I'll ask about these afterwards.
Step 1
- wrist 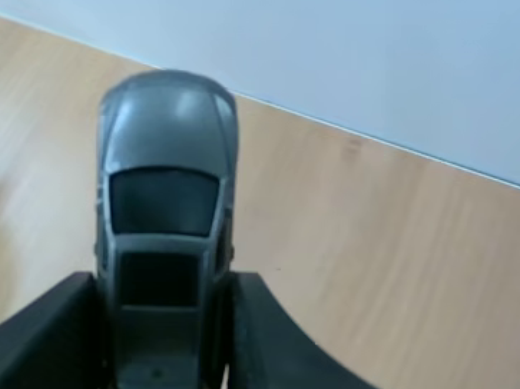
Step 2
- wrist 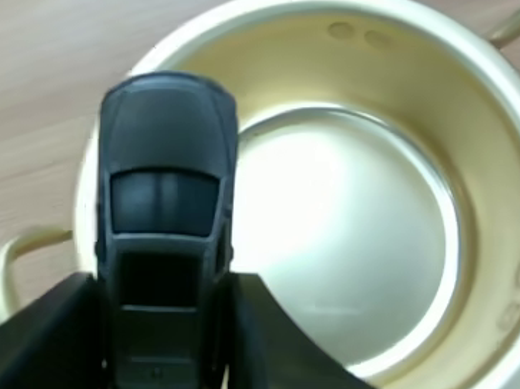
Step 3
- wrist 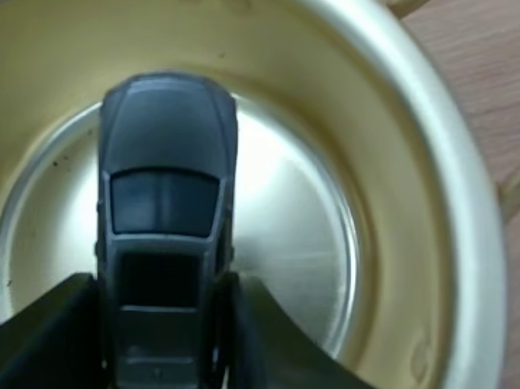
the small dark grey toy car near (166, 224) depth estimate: 9.7 cm
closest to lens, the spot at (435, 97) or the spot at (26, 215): the spot at (435, 97)
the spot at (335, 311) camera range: 17.0 cm
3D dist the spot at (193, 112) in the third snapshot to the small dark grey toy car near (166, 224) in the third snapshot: 2.0 cm
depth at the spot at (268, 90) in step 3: 16.9 cm
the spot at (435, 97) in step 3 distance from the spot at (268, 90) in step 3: 6.5 cm
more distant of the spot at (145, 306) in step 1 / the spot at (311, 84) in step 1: the spot at (311, 84) in step 1
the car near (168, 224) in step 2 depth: 9.7 cm
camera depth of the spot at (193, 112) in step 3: 9.8 cm
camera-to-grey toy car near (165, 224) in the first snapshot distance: 9.8 cm
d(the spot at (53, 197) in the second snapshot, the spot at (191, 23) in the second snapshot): 11.9 cm
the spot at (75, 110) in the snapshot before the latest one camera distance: 27.9 cm
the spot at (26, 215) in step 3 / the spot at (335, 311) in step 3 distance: 10.0 cm
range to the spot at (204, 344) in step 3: 10.7 cm
